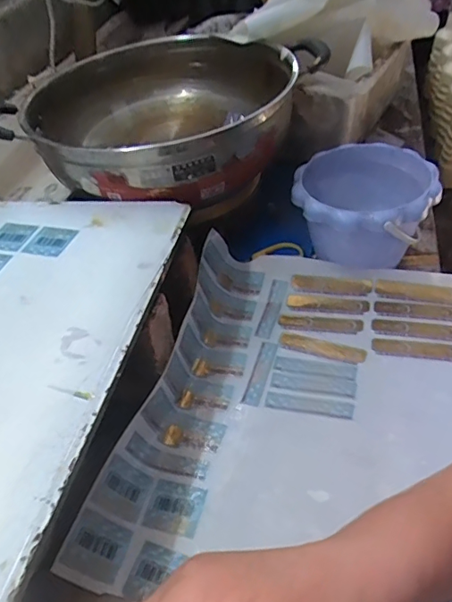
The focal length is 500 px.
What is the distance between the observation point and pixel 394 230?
50.9 centimetres

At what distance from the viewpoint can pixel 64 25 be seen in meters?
1.143

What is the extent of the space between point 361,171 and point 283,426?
32.6 cm

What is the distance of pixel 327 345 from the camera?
1.756 ft

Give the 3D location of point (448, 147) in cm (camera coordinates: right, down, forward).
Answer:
(52.3, -35.9, 117.9)

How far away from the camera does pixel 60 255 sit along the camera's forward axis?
498mm

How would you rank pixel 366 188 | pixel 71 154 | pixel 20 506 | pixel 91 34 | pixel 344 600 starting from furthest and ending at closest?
pixel 91 34 → pixel 366 188 → pixel 71 154 → pixel 20 506 → pixel 344 600

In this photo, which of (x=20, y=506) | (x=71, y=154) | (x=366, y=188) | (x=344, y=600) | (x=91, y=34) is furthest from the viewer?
(x=91, y=34)

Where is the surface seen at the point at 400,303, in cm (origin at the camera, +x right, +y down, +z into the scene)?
(19.6, 0.2, 56.5)

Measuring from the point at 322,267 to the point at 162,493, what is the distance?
1.005 ft

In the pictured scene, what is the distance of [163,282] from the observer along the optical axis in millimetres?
463

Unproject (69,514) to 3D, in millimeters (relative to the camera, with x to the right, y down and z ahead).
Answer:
(-125, 170, 400)

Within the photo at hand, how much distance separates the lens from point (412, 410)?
1.558 ft

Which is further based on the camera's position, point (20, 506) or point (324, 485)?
point (324, 485)

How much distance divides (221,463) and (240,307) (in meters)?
0.197

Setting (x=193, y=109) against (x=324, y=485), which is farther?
(x=193, y=109)

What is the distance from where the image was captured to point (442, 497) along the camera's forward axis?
0.280m

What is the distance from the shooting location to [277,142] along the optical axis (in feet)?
1.833

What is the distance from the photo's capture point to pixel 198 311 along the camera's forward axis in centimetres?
54.5

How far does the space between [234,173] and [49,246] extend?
20.8cm

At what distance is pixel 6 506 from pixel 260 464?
21.3cm

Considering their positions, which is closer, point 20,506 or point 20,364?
point 20,506

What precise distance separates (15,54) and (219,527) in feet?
3.885
